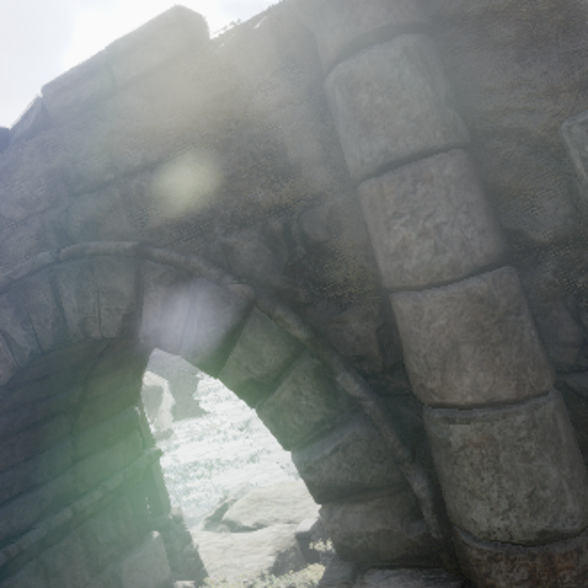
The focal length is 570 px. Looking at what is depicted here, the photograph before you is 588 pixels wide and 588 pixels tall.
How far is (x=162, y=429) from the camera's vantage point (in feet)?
104

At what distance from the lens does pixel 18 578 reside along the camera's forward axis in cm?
550

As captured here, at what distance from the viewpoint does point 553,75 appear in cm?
297

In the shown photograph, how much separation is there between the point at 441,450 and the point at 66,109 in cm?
341

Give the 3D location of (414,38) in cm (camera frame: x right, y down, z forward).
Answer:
(60, -132, 299)

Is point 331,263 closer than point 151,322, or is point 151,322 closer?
point 331,263

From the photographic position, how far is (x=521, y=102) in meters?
3.04

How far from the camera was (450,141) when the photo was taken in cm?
302

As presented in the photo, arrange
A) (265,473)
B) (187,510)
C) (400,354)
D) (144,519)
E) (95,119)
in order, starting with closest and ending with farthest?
(400,354) → (95,119) → (144,519) → (187,510) → (265,473)

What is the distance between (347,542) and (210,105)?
2874mm

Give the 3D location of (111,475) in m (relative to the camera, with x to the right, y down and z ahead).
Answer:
(-2.25, 2.19, 6.83)

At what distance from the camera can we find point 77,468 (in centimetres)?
631

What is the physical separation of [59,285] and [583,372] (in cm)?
347

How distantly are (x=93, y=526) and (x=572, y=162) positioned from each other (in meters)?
6.09

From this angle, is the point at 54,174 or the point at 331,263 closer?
the point at 331,263

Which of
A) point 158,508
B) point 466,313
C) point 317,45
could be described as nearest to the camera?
point 466,313

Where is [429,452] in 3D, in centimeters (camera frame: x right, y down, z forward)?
(72, 87, 350)

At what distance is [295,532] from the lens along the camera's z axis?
11798 mm

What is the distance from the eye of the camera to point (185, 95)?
3.71 metres

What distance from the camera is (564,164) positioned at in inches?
119

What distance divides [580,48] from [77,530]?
636 cm

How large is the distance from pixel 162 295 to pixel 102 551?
4.18m

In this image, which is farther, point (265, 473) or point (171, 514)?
point (265, 473)
